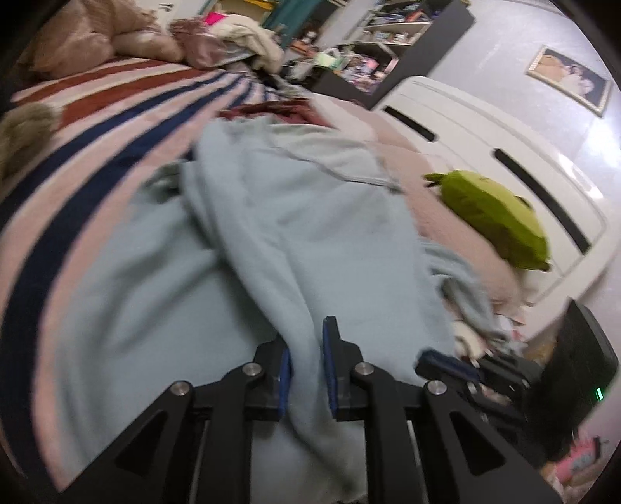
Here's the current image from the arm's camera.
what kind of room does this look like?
a bedroom
From the camera, how far is the spot at pixel (202, 416)? [cm] A rough figure will do. Return JSON.
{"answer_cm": 6}
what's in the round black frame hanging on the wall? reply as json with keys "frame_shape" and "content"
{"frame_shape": "rectangular with a light gold-coloured border, not round and black", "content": "looks like a photo of people"}
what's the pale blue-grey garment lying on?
a striped bed cover
Report the depth value at the pale blue garment at pixel (295, 217). [cm] A rough figure will do. Return JSON.
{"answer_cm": 22}
